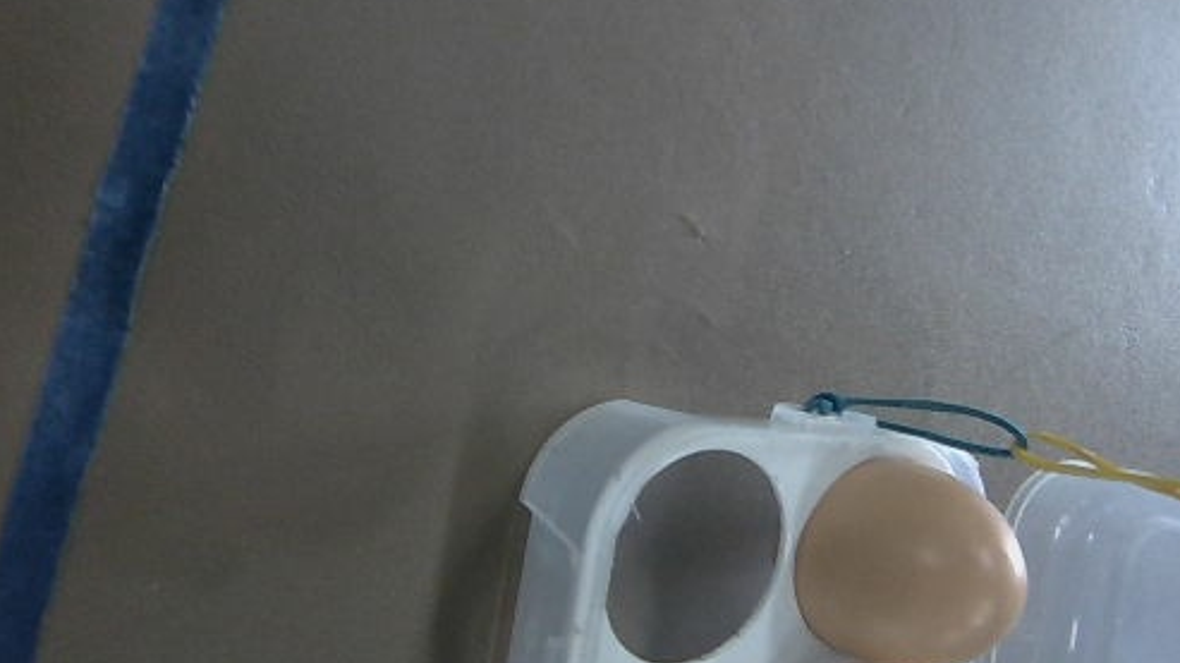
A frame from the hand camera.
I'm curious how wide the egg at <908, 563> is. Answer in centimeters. 5 centimeters
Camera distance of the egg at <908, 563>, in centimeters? 22 centimeters
